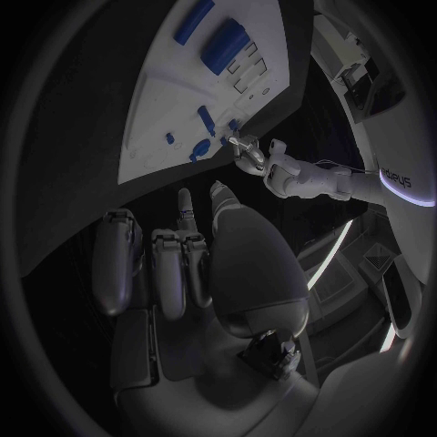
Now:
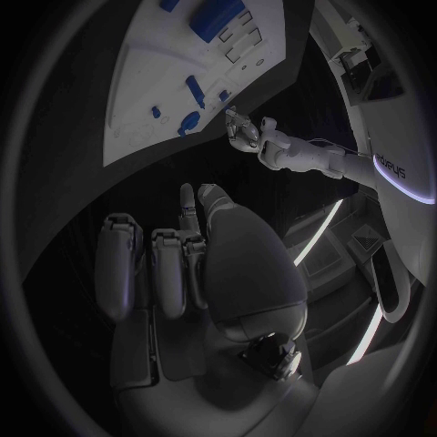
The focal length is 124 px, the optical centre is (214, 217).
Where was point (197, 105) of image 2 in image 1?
[207, 133]
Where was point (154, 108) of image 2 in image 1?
[168, 135]
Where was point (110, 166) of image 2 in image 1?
[125, 184]
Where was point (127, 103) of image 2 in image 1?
[144, 128]
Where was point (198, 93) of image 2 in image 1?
[209, 122]
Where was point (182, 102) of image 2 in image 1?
[194, 130]
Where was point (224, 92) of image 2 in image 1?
[233, 121]
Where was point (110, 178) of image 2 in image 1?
[124, 196]
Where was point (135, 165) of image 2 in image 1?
[148, 186]
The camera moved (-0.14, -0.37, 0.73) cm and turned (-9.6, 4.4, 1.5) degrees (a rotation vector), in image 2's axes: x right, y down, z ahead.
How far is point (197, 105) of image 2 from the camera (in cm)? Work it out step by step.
Match in image 1: (207, 133)
Lens distortion: too large to triangulate
Depth: about 24.5 cm
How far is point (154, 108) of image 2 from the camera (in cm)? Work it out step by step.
Match in image 1: (168, 135)
Lens distortion: too large to triangulate
Depth: about 14.9 cm
